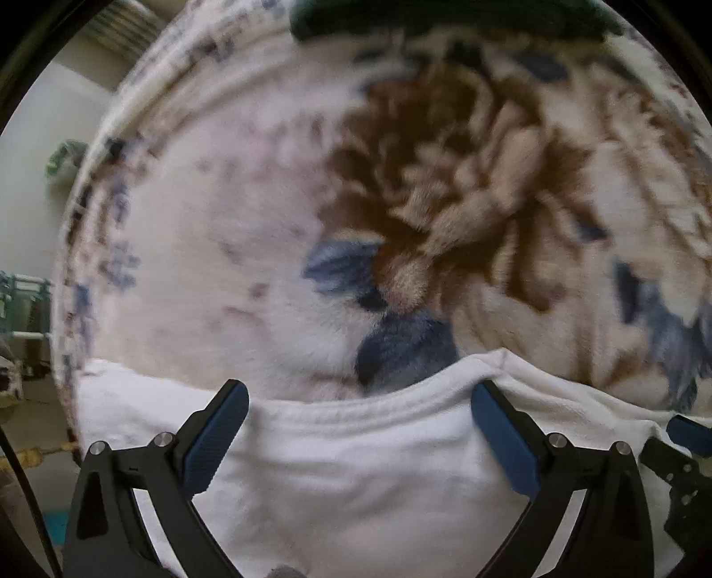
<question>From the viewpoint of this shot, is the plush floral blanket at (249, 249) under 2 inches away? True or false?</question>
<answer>false</answer>
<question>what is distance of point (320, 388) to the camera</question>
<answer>around 109 millimeters</answer>
